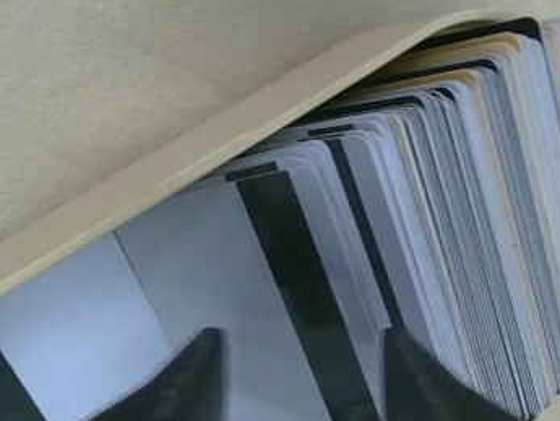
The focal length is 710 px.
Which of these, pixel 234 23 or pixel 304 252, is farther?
pixel 234 23

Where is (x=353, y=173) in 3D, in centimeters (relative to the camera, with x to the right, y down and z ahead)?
(1.4, -0.7, 13.7)

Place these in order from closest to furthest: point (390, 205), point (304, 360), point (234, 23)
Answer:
point (390, 205)
point (304, 360)
point (234, 23)

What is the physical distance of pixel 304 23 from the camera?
189 millimetres

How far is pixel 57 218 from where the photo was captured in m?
0.161

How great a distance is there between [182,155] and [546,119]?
3.18 inches

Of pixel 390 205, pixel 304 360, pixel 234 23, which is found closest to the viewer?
pixel 390 205

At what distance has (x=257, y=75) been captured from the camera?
0.186m

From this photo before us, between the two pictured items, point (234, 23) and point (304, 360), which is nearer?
point (304, 360)

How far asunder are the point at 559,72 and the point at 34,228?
0.410ft

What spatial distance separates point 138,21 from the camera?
0.172 metres

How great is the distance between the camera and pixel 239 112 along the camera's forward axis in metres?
0.165

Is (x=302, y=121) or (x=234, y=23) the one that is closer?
(x=302, y=121)

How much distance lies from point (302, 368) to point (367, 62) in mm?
69

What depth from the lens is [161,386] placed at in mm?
108

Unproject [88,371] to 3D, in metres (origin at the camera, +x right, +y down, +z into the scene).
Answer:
(-0.048, 0.041, 0.177)

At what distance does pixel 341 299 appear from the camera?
0.147m

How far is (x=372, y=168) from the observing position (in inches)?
5.33

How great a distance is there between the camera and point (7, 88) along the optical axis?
0.162m

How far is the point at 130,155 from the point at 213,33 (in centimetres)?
3.7

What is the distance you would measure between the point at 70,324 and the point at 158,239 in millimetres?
32

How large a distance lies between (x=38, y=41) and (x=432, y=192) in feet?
0.308

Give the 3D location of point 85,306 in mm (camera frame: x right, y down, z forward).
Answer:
(-48, 24, 175)
